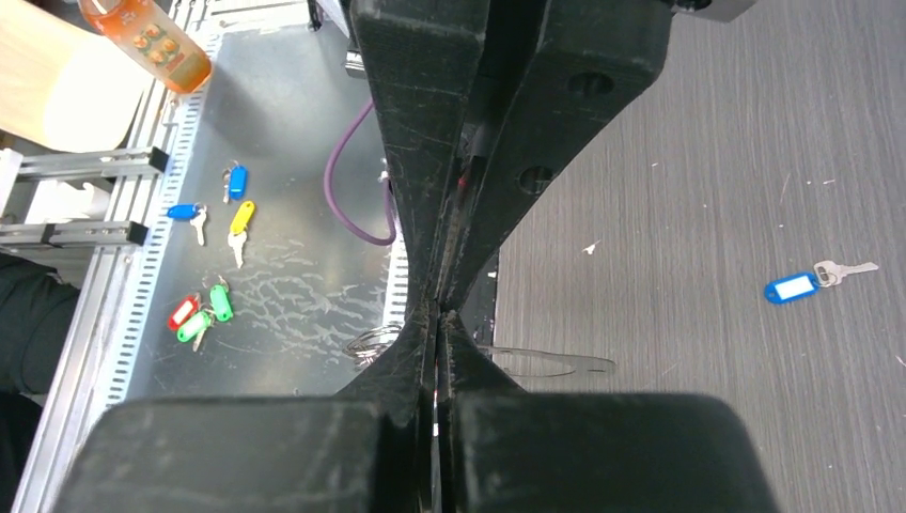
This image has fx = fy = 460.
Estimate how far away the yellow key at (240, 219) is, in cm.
61.3
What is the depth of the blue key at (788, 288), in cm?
41.7
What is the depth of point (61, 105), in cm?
134.3
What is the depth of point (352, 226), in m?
0.572
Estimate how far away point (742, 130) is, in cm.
50.0
